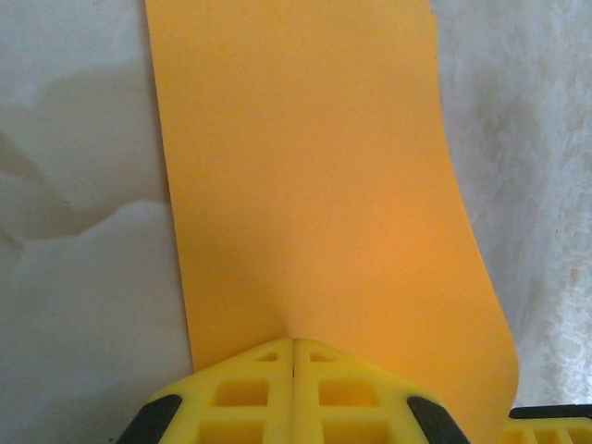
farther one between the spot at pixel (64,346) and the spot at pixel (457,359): The spot at pixel (457,359)
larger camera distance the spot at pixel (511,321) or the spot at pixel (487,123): The spot at pixel (511,321)
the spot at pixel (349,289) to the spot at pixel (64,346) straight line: 71 millimeters
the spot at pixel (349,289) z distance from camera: 106 millimeters
